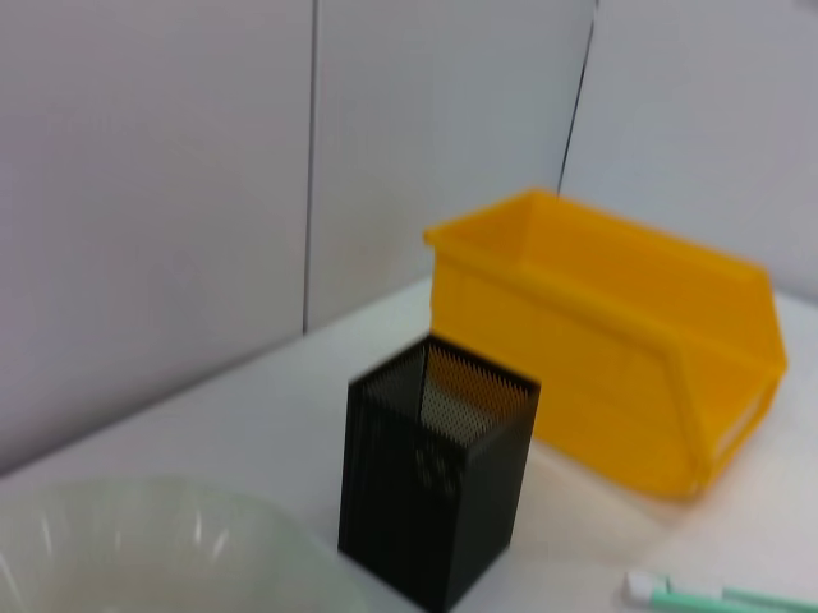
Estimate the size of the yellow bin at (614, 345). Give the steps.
Real span ≈ 25.1 cm
Edge pixels: (432, 287), (771, 404)
Apparent span = √((771 - 432)² + (404 - 287)²) = 359 px
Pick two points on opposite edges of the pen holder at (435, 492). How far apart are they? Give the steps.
Real span ≈ 9.8 cm
Edge pixels: (344, 456), (519, 490)
Apparent span = √((519 - 344)² + (490 - 456)²) = 178 px
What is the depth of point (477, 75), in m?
0.71
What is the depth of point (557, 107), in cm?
87.5
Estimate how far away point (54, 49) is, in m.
0.39
